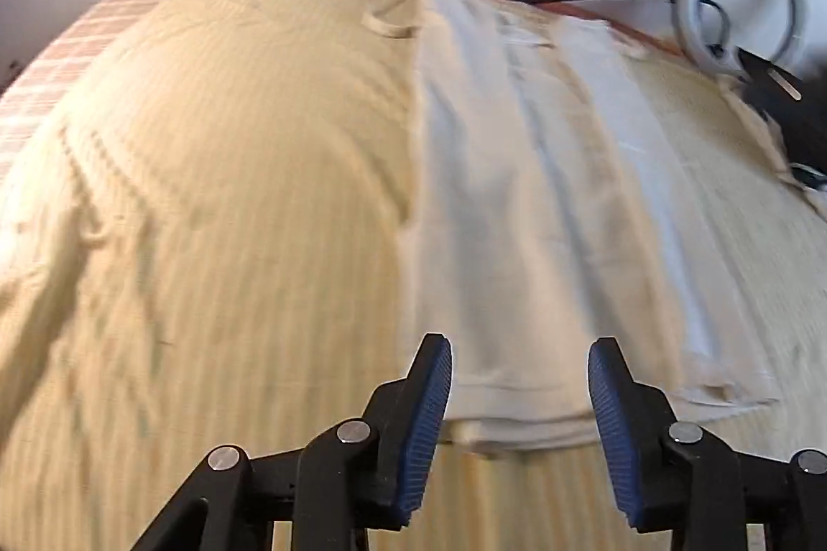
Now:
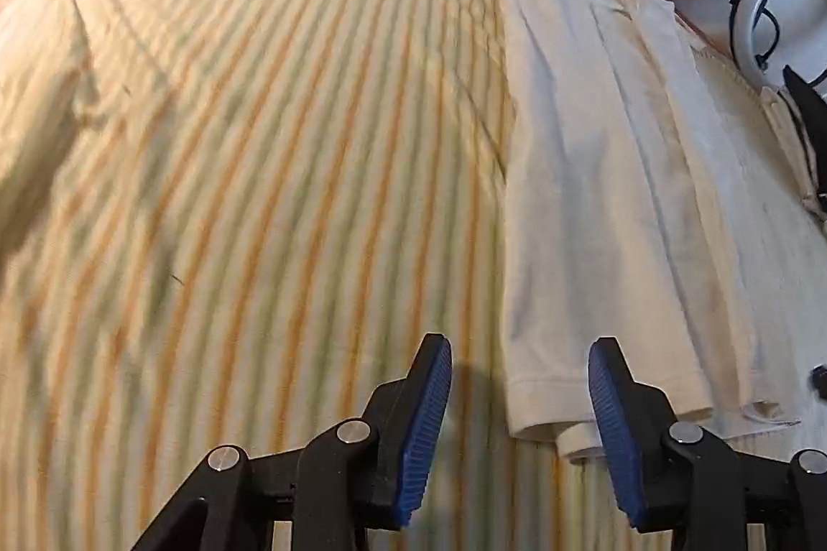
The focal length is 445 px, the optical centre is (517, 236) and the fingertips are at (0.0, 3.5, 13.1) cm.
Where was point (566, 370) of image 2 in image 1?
[465, 378]
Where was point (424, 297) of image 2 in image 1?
[343, 336]
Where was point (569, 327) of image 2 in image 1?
[466, 344]
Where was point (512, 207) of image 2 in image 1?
[409, 252]
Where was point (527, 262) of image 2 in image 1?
[421, 296]
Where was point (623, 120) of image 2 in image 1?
[530, 150]
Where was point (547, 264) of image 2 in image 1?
[442, 294]
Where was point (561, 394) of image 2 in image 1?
[454, 399]
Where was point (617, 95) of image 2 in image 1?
[526, 128]
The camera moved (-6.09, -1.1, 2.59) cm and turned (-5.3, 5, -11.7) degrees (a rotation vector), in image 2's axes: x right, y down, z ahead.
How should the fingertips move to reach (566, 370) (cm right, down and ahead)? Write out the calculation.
In image 1: (465, 378)
Lens distortion: small
With the camera's turn undone = (465, 378) rotated by (5.3, -5, 11.7) degrees = (404, 319)
Disparity in x = 404 - 566 = -162 px
Pixels from centre = 404 - 517 = -113 px
Depth = (focal length × move right - pixels from centre × move ahead) / disparity = (445 × (-6.09) - (-113) × 2.59) / (-162) = (-2710.05 - (-292.67)) / (-162) = -2417.38 / (-162) = 14.9 cm
Right of the camera ≈ 1.7 cm
Down from the camera ≈ 4.7 cm
From the fingertips = (right, down, depth) - fingertips = (1.7, 4.7, 14.9) - (0.0, 3.5, 13.1) = (1.7, 1.2, 1.8) cm
Between the fingers? maybe
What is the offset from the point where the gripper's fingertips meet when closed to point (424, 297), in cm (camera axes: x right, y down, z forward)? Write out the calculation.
In image 1: (343, 336)
Lens distortion: too large to triangulate
Depth by eye ≈ 13.7 cm
Right of the camera = (x - centre x) × depth / focal length = (424 - 517) × 13.7 / 445 = -2.9 cm
Down from the camera = (y - centre y) × depth / focal length = (297 - 236) × 13.7 / 445 = 1.9 cm
From the fingertips = (right, down, depth) - fingertips = (-2.9, 1.9, 13.7) - (0.0, 3.5, 13.1) = (-2.9, -1.6, 0.6) cm
Between the fingers? maybe
